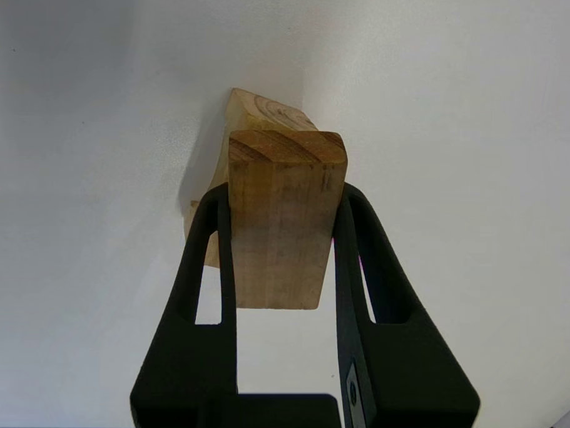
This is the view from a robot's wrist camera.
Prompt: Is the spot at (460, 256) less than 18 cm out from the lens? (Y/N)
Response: N

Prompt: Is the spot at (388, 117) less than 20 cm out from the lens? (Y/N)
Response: N

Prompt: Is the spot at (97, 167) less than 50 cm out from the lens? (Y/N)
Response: Y

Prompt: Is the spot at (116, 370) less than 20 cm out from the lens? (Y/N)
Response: N

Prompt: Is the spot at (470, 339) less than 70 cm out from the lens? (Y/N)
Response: Y

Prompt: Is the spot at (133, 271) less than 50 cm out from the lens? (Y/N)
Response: Y

